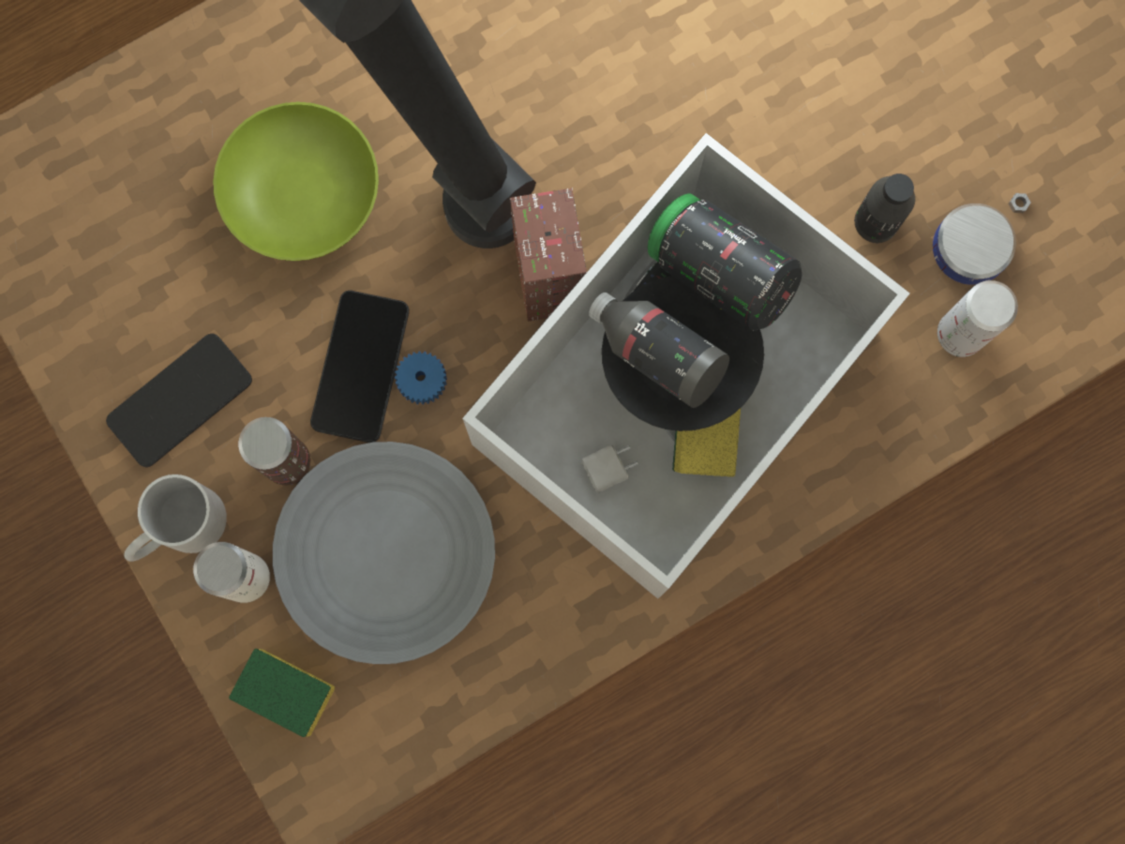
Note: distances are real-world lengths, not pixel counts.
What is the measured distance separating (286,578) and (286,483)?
0.101 m

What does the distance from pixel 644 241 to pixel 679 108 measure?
0.189 metres

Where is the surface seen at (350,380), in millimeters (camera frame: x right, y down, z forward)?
(-231, -45, 1742)

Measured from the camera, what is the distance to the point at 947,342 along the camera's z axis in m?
1.731

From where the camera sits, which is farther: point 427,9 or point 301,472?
point 427,9

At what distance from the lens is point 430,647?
1.680 m

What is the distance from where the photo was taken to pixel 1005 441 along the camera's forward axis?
2523mm

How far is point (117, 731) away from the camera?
8.026 ft

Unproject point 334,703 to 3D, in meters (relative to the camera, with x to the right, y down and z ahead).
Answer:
(-0.241, 0.297, 1.692)

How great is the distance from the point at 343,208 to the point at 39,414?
97.6cm

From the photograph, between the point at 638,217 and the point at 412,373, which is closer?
the point at 638,217

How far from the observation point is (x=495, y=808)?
2428 mm

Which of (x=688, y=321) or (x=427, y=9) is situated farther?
(x=427, y=9)

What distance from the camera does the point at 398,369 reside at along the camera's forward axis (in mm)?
1729

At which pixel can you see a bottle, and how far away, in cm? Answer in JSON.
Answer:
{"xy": [885, 208], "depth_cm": 168.1}

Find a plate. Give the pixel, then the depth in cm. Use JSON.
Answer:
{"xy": [383, 552], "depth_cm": 171.5}

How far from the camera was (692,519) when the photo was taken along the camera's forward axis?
1722 mm

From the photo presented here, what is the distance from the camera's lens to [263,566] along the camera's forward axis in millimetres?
1685

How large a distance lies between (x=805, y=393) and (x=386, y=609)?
0.509 metres
